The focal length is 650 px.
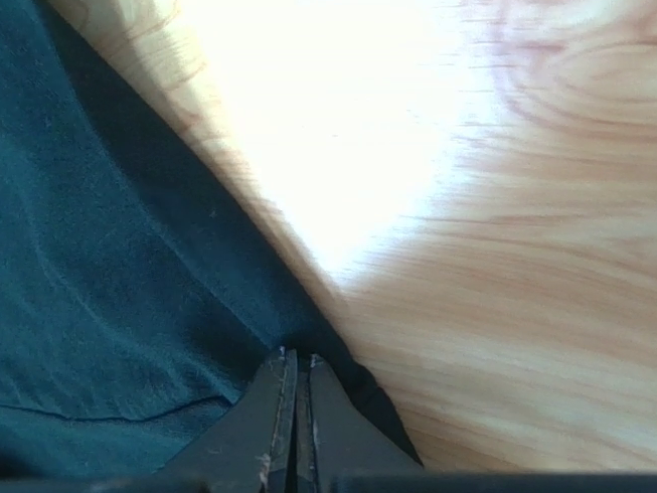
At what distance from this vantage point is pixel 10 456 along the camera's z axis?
0.259 meters

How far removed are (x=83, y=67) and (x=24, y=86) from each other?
2.4 cm

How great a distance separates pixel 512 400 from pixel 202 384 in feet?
0.275

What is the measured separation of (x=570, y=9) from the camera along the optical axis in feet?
0.318

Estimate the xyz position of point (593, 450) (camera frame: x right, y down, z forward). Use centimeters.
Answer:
(5.2, 4.0, 12.6)

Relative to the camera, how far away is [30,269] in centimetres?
19.6

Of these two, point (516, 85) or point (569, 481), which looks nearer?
point (569, 481)

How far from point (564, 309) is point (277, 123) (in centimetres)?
6.5

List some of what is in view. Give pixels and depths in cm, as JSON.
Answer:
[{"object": "black cloth", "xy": [15, 257], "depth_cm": 19.8}]

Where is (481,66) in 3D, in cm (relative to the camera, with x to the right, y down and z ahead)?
(2.4, -2.9, 10.7)

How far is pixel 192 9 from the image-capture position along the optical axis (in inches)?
5.07

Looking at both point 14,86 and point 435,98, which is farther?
point 14,86

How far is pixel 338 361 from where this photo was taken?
14.5cm

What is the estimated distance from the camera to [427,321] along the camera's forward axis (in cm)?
13.3

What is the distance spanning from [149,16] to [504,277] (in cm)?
8.8

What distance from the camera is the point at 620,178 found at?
0.103 meters

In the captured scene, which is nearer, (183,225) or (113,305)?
(183,225)

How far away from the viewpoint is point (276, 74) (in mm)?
126
